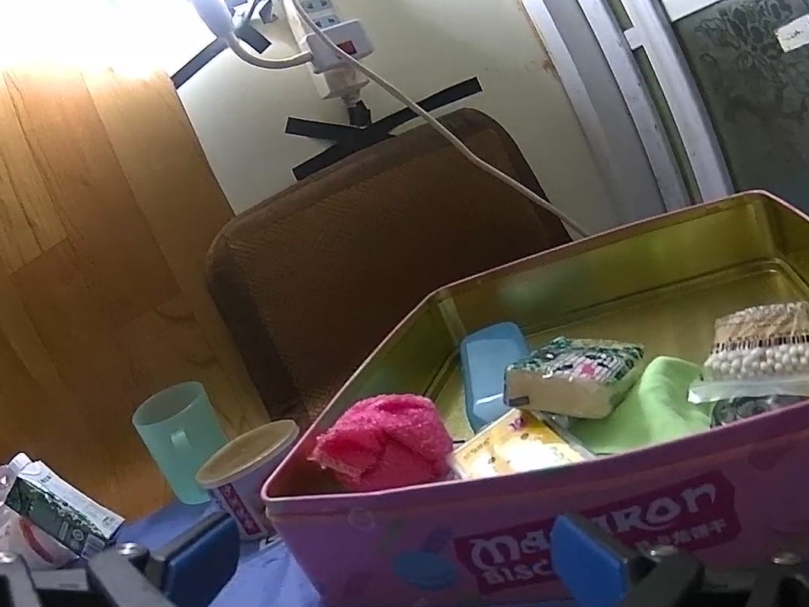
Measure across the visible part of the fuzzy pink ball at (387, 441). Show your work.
True span ≈ 7.3 cm
Opposite edges: (308, 455), (448, 432)
Span in the image = sqrt((448 - 308)^2 + (455 - 432)^2) = 142 px
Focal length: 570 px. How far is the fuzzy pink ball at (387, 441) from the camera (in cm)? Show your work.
Depth = focal length * true span / span in the image = 570 * 7.3 / 142 = 29.3 cm
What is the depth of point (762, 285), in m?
0.361
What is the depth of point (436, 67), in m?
0.565
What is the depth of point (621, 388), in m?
0.254
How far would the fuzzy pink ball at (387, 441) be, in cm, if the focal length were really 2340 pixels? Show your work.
Depth = focal length * true span / span in the image = 2340 * 7.3 / 142 = 120.3 cm
